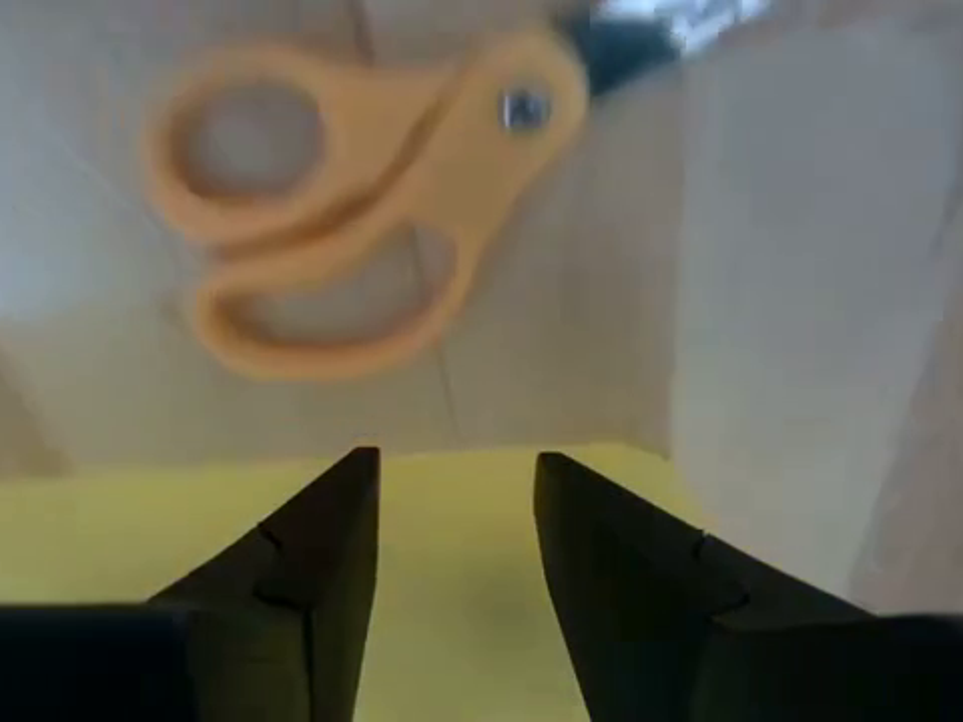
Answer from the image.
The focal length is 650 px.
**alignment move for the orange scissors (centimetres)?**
0.3 cm to the left, then 5.4 cm up

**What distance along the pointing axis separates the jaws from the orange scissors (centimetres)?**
about 1.3 cm

